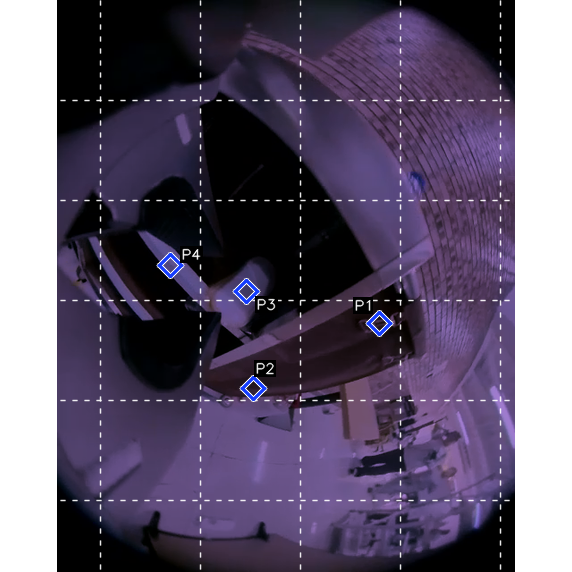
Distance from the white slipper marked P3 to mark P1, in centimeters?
24.5
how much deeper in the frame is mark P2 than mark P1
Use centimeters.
21.0
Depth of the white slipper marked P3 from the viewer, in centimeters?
26.3
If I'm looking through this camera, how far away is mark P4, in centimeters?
19.2
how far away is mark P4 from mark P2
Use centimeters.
44.8
